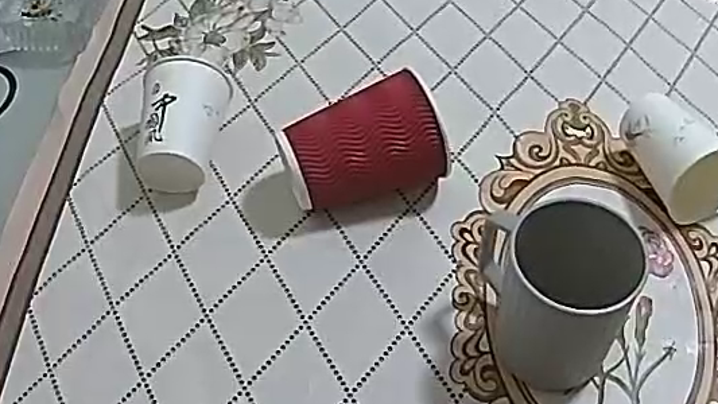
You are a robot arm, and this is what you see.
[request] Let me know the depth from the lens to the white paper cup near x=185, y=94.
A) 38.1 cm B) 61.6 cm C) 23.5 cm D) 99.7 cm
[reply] B
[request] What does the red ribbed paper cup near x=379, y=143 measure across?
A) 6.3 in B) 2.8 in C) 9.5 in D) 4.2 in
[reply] B
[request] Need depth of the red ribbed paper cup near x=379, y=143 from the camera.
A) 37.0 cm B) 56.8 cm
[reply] B
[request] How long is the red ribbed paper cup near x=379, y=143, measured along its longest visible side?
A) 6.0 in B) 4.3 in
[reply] B
